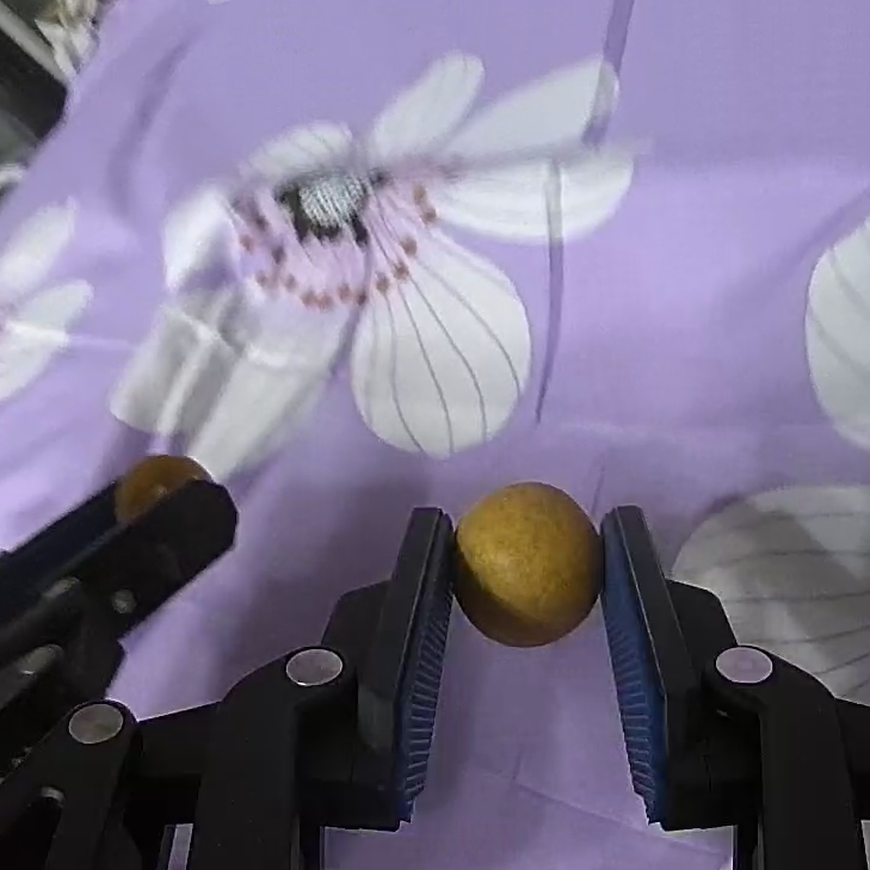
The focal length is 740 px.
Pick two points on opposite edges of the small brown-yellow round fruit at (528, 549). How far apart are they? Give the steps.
Physical size ≈ 2.6 cm
Endpoints: (528, 483), (528, 646)
Apparent size = 646 - 483 = 163 px
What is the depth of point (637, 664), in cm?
8.0
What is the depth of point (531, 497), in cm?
11.4
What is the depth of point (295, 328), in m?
0.278
